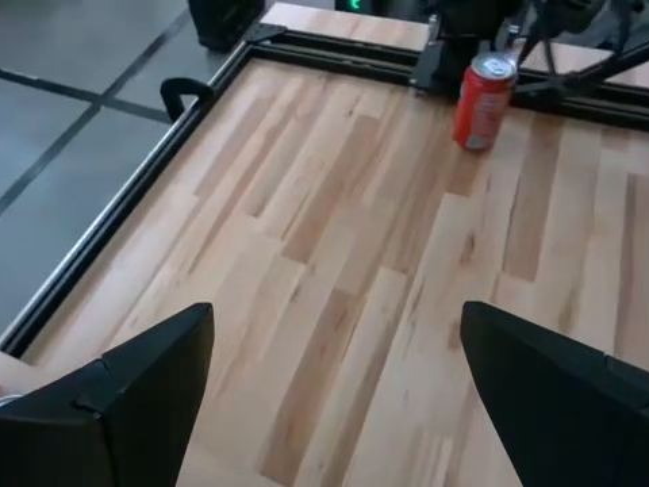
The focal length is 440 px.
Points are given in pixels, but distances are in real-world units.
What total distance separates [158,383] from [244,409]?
0.427 meters

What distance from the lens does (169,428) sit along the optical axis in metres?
0.079

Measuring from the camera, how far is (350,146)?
674 millimetres

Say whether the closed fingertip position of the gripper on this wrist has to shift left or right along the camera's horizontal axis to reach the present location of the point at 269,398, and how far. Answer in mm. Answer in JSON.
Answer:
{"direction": "left", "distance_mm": 64}

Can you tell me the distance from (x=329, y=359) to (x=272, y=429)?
0.316 ft

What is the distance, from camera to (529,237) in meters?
0.569

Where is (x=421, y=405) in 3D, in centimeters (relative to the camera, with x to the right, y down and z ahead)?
(10.1, 16.9, 46.2)

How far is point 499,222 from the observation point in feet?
1.915

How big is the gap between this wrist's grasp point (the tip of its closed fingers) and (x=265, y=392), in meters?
0.399

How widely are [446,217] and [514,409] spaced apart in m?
0.525

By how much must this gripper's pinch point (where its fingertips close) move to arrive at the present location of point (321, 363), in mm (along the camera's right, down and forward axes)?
(-9, 114, 381)

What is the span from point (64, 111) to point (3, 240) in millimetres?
774

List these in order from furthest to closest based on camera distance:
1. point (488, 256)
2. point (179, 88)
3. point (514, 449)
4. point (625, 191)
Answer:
point (179, 88) > point (625, 191) > point (488, 256) > point (514, 449)

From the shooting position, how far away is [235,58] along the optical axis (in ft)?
2.610

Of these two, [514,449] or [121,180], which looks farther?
[121,180]

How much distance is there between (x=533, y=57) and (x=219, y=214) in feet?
1.938

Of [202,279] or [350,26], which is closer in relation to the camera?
[202,279]

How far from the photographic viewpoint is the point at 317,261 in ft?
1.851

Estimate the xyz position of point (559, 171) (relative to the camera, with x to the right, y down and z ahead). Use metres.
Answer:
(0.327, -0.101, 0.626)

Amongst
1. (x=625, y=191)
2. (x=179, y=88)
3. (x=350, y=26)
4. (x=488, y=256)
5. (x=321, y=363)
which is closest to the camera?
(x=321, y=363)

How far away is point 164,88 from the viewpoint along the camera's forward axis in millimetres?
730

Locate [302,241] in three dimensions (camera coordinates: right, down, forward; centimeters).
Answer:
(-3.0, -0.3, 58.3)

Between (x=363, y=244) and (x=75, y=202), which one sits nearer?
(x=363, y=244)

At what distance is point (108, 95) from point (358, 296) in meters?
2.164

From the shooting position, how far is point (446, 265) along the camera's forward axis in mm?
552

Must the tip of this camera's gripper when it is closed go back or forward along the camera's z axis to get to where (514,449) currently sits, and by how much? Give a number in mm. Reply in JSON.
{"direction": "back", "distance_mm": 23}

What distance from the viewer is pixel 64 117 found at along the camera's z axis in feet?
6.891
